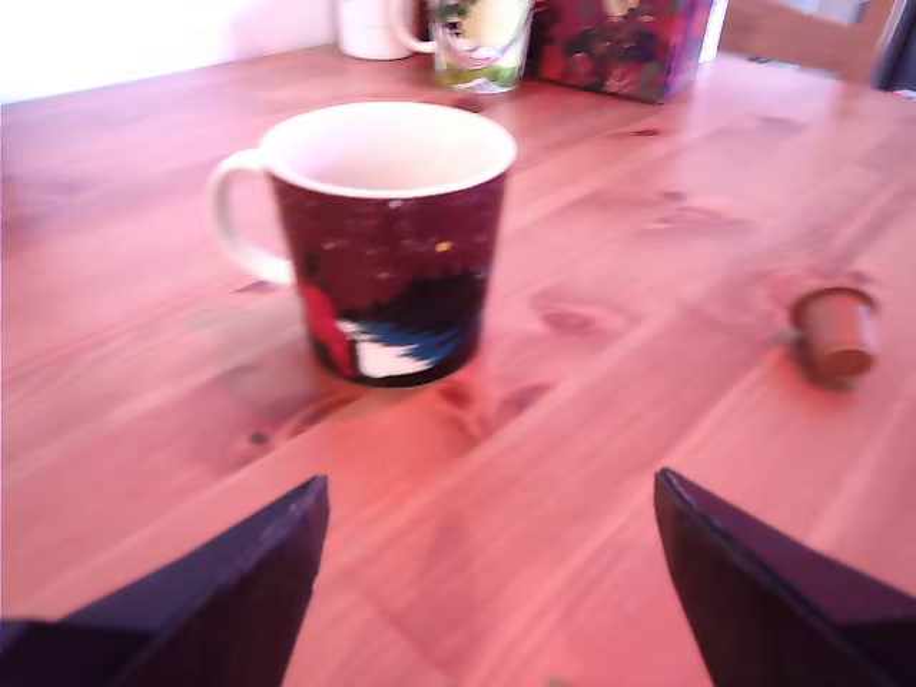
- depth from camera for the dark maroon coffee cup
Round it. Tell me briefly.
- 7 in from the camera.
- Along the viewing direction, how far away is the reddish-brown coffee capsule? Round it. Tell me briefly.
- Roughly 10 in from the viewpoint.
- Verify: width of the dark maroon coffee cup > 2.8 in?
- yes
